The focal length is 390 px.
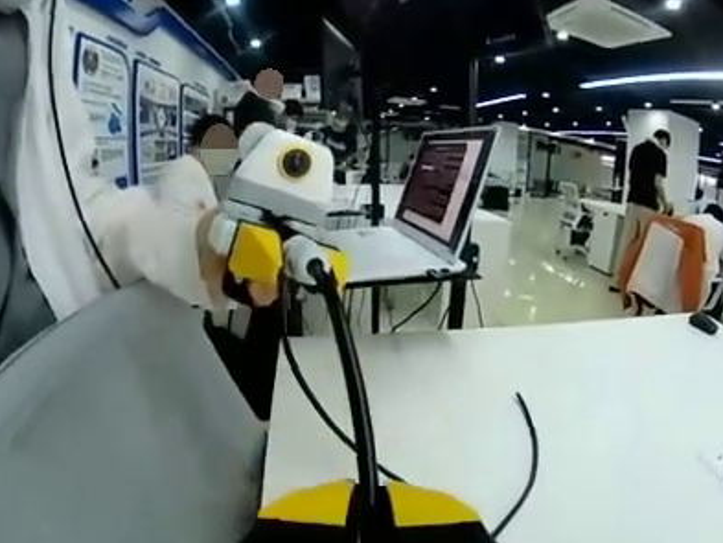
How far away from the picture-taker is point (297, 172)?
0.942ft

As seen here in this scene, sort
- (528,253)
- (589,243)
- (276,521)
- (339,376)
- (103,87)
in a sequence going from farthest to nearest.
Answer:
1. (528,253)
2. (589,243)
3. (103,87)
4. (339,376)
5. (276,521)

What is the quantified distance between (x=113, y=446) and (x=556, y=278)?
377.3cm

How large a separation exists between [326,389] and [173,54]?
11.698 feet

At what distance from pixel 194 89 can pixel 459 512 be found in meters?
4.223

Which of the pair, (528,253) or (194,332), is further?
(528,253)

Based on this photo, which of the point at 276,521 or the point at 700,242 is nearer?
the point at 276,521

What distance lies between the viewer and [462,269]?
64.1 centimetres

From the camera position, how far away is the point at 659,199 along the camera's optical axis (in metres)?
2.550

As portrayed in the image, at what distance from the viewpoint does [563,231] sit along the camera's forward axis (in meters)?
4.222

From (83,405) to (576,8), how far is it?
362.6 centimetres

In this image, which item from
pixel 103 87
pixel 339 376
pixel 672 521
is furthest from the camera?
pixel 103 87

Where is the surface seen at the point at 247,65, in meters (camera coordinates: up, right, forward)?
(2.737, -1.498, 4.441)

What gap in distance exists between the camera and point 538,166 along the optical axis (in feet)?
16.502

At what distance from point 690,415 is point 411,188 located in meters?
0.751

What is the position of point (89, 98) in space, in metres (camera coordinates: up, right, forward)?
(1.076, -1.615, 1.723)

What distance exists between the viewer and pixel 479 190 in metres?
0.602

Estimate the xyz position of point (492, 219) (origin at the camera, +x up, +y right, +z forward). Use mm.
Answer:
(305, 741, 2120)

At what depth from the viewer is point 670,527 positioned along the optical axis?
0.249 metres

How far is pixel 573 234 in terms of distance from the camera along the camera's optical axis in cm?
405.1

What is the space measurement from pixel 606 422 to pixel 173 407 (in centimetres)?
55.4

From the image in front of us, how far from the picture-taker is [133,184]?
2359 millimetres

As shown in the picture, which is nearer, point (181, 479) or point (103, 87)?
point (181, 479)
